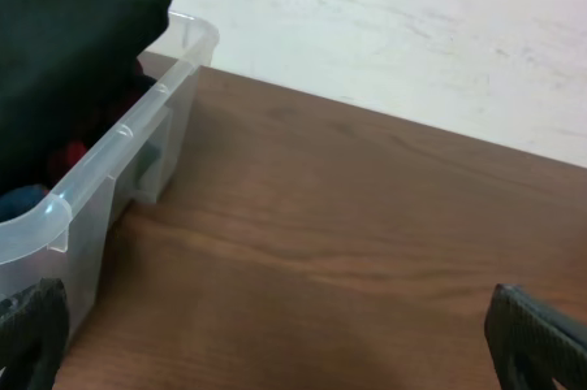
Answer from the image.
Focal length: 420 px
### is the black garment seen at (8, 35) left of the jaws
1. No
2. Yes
2

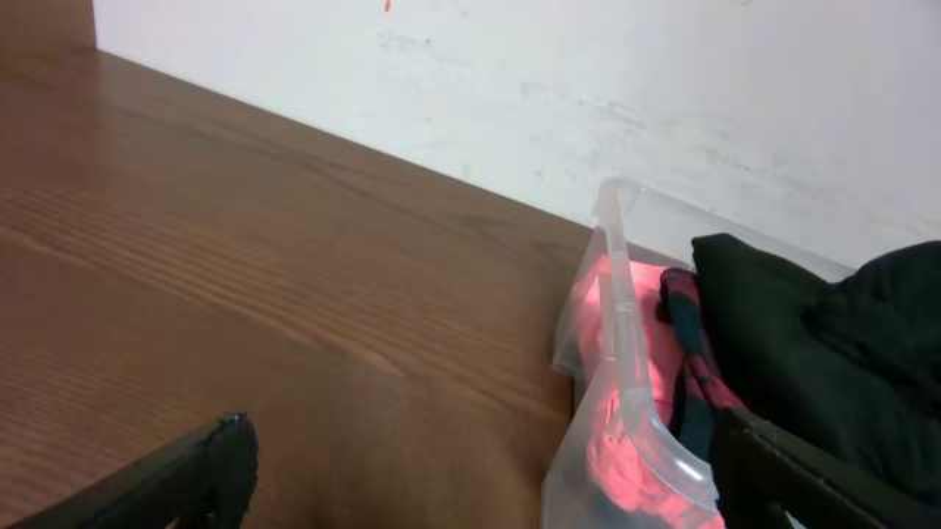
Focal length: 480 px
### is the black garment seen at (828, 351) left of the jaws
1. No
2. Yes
1

